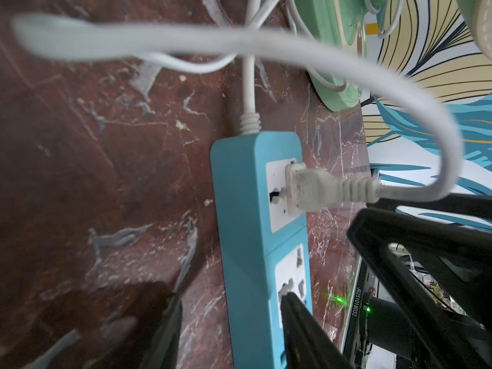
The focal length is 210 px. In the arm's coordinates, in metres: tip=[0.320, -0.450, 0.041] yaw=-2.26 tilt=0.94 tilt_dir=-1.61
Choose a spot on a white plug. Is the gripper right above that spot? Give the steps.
White plug: at (304, 188)
Going straight down, the gripper lands at: (201, 286)
Gap right in the picture ~ 0.037 m
Gap up in the picture ~ 0.048 m
Picture right, in the arm's axes = (cos(yaw), sin(yaw)) = (cos(-2.26), sin(-2.26)) = (-0.636, -0.772)
Picture up, in the arm's axes = (-sin(yaw), cos(yaw)) = (0.772, -0.636)
Move = gap right * picture right + gap up * picture up = 0.037 * (-0.636, -0.772) + 0.048 * (0.772, -0.636) = (0.014, -0.059) m
Goal = tip + move = (0.320, -0.450) + (0.014, -0.059) = (0.334, -0.509) m
Distance to move = sqrt(0.014**2 + (-0.059)**2) = 0.061 m
Lined up (within 0.02 m)? 0.061 >= 0.02, so no
